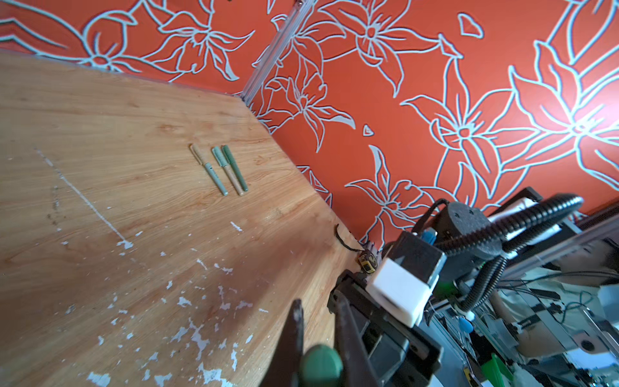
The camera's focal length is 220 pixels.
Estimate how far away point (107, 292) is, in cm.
25.3
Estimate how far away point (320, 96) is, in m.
0.78
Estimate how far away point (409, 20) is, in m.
0.63
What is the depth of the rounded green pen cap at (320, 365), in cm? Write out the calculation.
Physical size ≈ 1.2 cm
Opposite edges: (300, 365), (342, 365)
Apparent size = 342 - 300 = 42 px
Distance = focal length * physical size / apparent size = 220 * 1.2 / 42 = 6.3 cm
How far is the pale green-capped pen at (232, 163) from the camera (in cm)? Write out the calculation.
Physical size ≈ 13.3 cm
Opposite edges: (223, 145), (246, 191)
Apparent size = sqrt((246 - 223)^2 + (191 - 145)^2) = 51 px
Distance = focal length * physical size / apparent size = 220 * 13.3 / 51 = 57.4 cm
